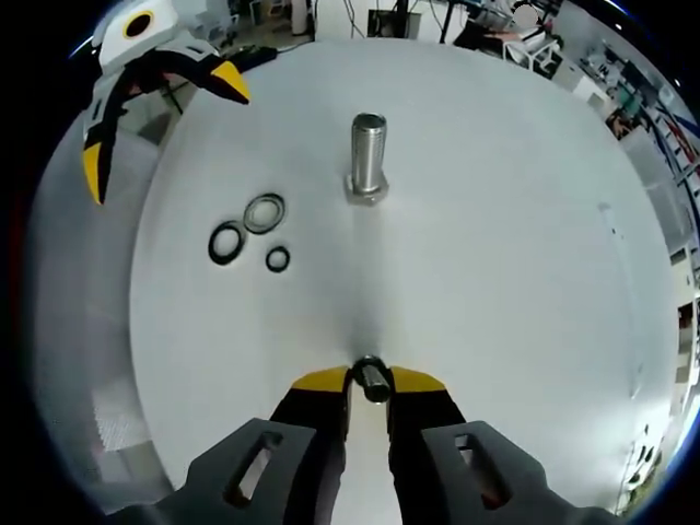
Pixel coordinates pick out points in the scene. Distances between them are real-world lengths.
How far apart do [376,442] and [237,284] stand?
142 mm

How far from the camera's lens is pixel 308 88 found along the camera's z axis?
0.218m

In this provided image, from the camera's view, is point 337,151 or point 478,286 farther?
point 337,151

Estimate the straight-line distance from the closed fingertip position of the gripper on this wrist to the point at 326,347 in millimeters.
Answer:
29

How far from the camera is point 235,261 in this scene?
0.151 meters

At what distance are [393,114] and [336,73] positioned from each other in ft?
0.411

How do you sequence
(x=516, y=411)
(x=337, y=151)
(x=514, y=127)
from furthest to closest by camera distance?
(x=514, y=127), (x=337, y=151), (x=516, y=411)

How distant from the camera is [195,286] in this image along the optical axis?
0.477ft

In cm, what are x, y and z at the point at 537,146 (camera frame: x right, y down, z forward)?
(23.0, -15.7, 20.2)

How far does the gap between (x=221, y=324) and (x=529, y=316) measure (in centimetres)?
22.8

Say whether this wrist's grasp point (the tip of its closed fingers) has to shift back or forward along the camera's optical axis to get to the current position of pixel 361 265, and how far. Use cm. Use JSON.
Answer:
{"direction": "forward", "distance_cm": 2.6}

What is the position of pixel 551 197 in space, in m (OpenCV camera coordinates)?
(0.206, -0.075, 0.177)

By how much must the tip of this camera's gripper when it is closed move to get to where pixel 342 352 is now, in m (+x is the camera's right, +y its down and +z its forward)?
(-0.014, -0.009, 0.010)

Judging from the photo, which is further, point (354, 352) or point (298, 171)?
point (298, 171)

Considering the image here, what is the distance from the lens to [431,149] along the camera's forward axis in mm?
185

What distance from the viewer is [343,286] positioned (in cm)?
14.7

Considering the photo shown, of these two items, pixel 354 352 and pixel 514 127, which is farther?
pixel 514 127

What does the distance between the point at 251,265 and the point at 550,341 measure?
0.242 m

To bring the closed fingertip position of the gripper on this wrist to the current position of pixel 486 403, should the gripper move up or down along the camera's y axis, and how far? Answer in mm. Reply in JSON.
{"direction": "down", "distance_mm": 33}

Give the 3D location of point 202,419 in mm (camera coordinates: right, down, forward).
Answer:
(-118, 115, 115)

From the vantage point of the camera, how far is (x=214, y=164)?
0.592ft

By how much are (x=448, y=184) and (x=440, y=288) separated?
8.9cm

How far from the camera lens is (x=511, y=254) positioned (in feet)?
0.511

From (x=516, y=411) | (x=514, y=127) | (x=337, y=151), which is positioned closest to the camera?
(x=516, y=411)

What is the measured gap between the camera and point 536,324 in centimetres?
13.9

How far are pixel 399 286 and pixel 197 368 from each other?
0.522ft

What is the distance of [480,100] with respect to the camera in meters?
0.223
